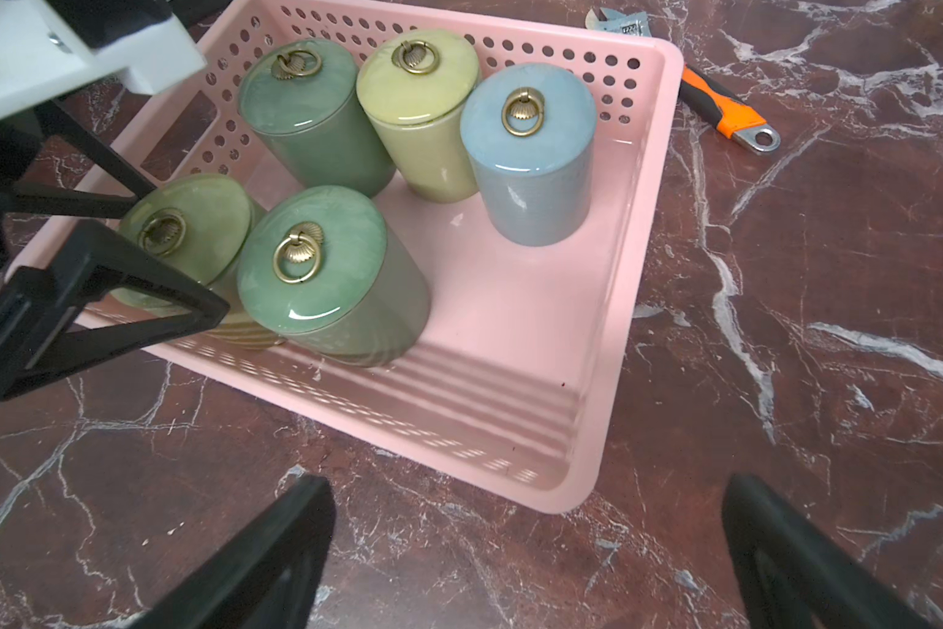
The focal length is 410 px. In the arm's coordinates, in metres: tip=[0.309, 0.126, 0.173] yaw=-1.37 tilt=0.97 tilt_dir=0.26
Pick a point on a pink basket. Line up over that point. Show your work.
Pink basket: at (492, 401)
Going straight down, the gripper lands at: (541, 499)
Gap right in the picture ~ -0.034 m
Gap up in the picture ~ 0.051 m
Picture right, in the arm's axes = (cos(yaw), sin(yaw)) = (cos(-1.37), sin(-1.37)) = (0.199, -0.980)
Picture up, in the arm's axes = (-sin(yaw), cos(yaw)) = (0.980, 0.199)
Move = gap right * picture right + gap up * picture up = -0.034 * (0.199, -0.980) + 0.051 * (0.980, 0.199) = (0.043, 0.043) m
Target = tip + move = (0.309, 0.126) + (0.043, 0.043) = (0.352, 0.169) m
Distance to move = sqrt(0.043**2 + 0.043**2) = 0.061 m
Lined up before moving (within 0.02 m)? 0.061 >= 0.02, so no
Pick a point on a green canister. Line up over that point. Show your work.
Green canister: at (419, 77)
Going straight down, the gripper lands at: (541, 499)
Gap right in the picture ~ -0.071 m
Gap up in the picture ~ 0.207 m
Picture right, in the arm's axes = (cos(yaw), sin(yaw)) = (cos(-1.37), sin(-1.37)) = (0.199, -0.980)
Picture up, in the arm's axes = (-sin(yaw), cos(yaw)) = (0.980, 0.199)
Move = gap right * picture right + gap up * picture up = -0.071 * (0.199, -0.980) + 0.207 * (0.980, 0.199) = (0.189, 0.111) m
Target = tip + move = (0.309, 0.126) + (0.189, 0.111) = (0.498, 0.237) m
Distance to move = sqrt(0.189**2 + 0.111**2) = 0.219 m
Lined up before moving (within 0.02 m)? 0.219 >= 0.02, so no
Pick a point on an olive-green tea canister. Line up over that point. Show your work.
Olive-green tea canister: at (333, 287)
Going straight down, the gripper lands at: (541, 499)
Gap right in the picture ~ -0.100 m
Gap up in the picture ~ 0.084 m
Picture right, in the arm's axes = (cos(yaw), sin(yaw)) = (cos(-1.37), sin(-1.37)) = (0.199, -0.980)
Picture up, in the arm's axes = (-sin(yaw), cos(yaw)) = (0.980, 0.199)
Move = gap right * picture right + gap up * picture up = -0.100 * (0.199, -0.980) + 0.084 * (0.980, 0.199) = (0.062, 0.115) m
Target = tip + move = (0.309, 0.126) + (0.062, 0.115) = (0.371, 0.241) m
Distance to move = sqrt(0.062**2 + 0.115**2) = 0.131 m
Lined up before moving (within 0.02 m)? 0.131 >= 0.02, so no
